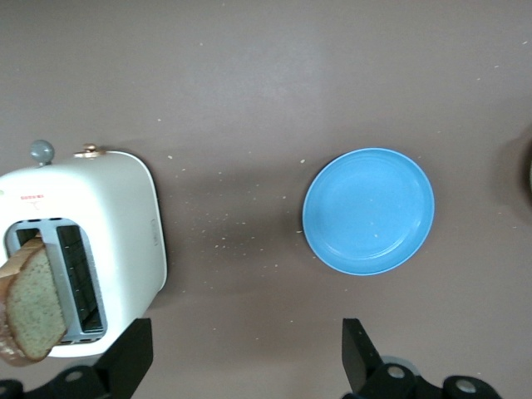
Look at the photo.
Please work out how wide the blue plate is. approx. 0.200 m
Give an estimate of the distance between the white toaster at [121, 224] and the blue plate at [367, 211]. approx. 0.349 m
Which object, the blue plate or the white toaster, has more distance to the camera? the blue plate
